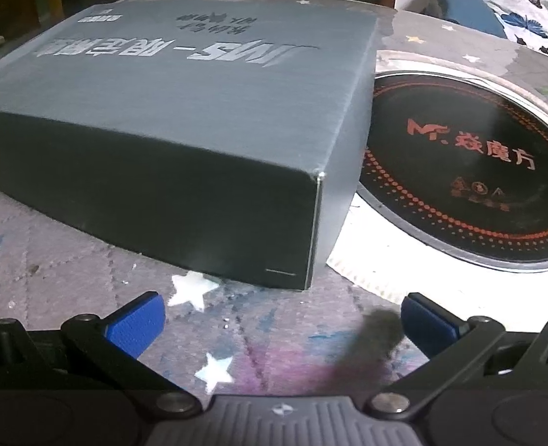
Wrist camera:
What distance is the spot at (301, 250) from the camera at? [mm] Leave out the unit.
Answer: 146
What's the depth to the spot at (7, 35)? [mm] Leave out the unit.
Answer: 2583
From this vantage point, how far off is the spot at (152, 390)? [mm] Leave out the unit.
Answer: 60
